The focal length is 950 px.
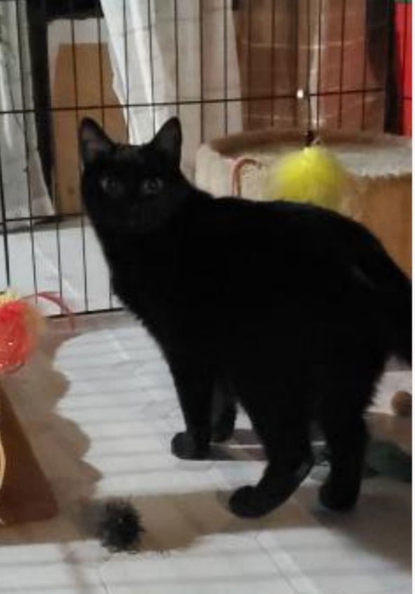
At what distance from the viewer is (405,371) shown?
1490 mm

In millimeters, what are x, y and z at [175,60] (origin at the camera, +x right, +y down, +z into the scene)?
(-75, -554, 2234)

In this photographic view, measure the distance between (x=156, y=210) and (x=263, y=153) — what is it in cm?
60

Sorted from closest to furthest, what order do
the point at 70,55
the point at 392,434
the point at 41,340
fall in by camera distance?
the point at 392,434 < the point at 41,340 < the point at 70,55

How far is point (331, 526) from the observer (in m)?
1.19

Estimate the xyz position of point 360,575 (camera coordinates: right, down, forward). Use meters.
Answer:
(0.18, 0.32, 1.09)

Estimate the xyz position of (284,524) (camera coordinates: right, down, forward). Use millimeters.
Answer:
(97, 287, 1205)

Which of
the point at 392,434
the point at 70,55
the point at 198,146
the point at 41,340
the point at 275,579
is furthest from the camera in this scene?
the point at 70,55

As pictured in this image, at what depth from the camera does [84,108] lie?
2.56 meters

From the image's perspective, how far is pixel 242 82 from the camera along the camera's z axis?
243 centimetres

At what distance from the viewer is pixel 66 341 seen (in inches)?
72.7

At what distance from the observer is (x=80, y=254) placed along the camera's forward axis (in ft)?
7.75

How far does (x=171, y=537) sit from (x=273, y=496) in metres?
0.14

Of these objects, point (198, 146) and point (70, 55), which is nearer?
point (198, 146)

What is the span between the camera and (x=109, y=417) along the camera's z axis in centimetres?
151

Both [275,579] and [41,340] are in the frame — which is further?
[41,340]

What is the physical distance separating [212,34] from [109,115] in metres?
0.46

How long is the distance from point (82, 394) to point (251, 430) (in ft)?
1.04

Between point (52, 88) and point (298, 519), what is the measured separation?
1772 mm

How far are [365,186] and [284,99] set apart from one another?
908 millimetres

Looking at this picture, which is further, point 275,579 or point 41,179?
point 41,179

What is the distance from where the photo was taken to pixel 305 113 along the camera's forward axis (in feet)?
7.83

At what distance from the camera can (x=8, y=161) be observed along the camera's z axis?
266 centimetres
